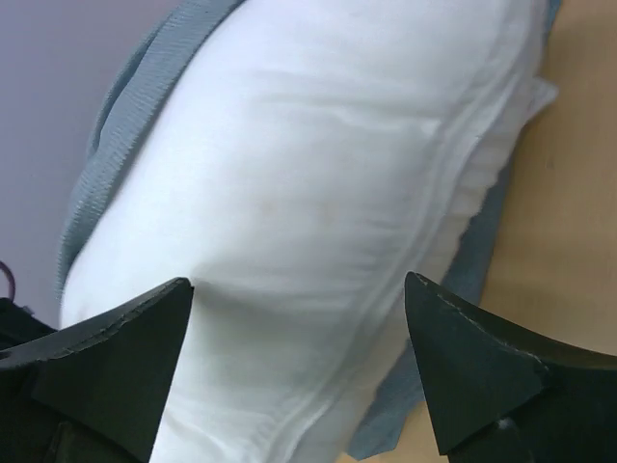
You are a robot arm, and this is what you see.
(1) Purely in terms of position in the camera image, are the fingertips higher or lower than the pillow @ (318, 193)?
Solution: Lower.
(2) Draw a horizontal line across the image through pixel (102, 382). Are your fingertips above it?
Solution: Yes.
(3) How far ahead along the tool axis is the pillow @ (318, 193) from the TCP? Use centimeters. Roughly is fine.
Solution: Approximately 3 cm.
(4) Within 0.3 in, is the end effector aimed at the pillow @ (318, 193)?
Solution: No
